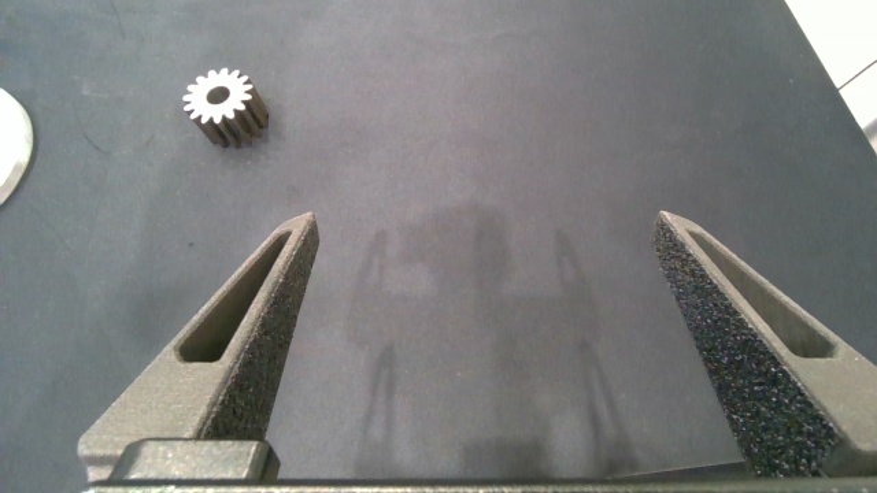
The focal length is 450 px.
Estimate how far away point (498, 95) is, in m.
0.293
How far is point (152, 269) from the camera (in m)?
0.254
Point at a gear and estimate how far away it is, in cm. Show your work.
Location: (226, 110)
Edge pixels: (205, 76), (247, 142)
Apparent size = sqrt((247 - 205)**2 + (142 - 76)**2) = 78 px
Physical size ~ 4.6 cm
Distance from the camera = focal length * physical size / apparent size = 450 * 4.6 / 78 = 26.5 cm
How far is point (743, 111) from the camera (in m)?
0.281
